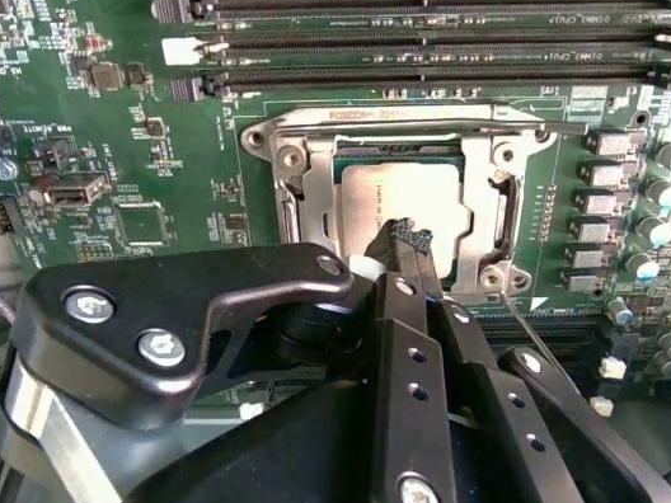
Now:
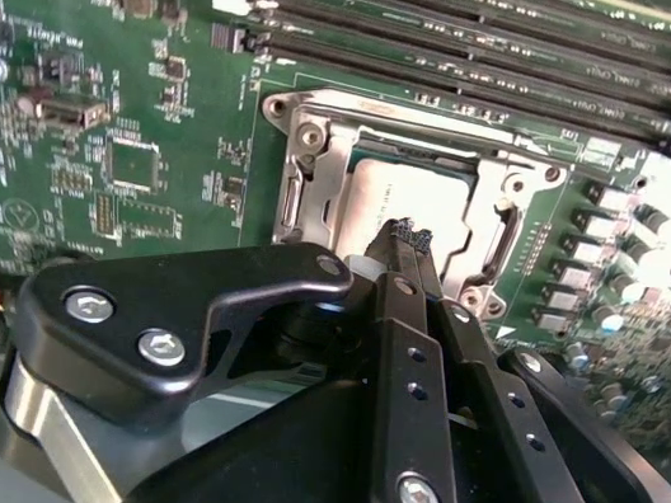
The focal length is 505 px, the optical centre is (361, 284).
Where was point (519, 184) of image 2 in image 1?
[508, 153]
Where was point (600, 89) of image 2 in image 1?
[568, 36]
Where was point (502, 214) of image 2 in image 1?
[500, 186]
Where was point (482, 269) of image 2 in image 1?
[494, 246]
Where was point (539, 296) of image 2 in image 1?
[564, 259]
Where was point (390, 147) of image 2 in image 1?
[371, 149]
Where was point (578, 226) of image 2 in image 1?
[584, 180]
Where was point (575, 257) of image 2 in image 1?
[588, 212]
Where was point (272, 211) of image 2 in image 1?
[276, 236]
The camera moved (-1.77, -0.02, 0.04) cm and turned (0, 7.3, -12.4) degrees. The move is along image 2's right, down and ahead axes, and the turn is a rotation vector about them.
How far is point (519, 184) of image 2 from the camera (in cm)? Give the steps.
Same point in image 1: (508, 153)
Lens distortion: small
With the camera's turn undone = (508, 153) rotated by (0, -7.3, 12.4) degrees = (464, 184)
Parallax in x = 464 − 519 = -55 px
Pixels from centre = 464 − 361 = 103 px
Depth = (focal length × move right − pixels from centre × move ahead) / parallax = (505 × (-1.77) − 103 × 0.04) / (-55) = (-893.85 − 4.12) / (-55) = -897.97 / (-55) = 16.3 cm
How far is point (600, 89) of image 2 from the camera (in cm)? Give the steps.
Same point in image 1: (568, 36)
Lens distortion: small
With the camera's turn undone = (568, 36) rotated by (0, -7.3, 12.4) degrees = (542, 89)
Parallax in x = 542 − 600 = -58 px
Pixels from centre = 542 − 361 = 181 px
Depth = (focal length × move right − pixels from centre × move ahead) / parallax = (505 × (-1.77) − 181 × 0.04) / (-58) = (-893.85 − 7.24) / (-58) = -901.09 / (-58) = 15.5 cm
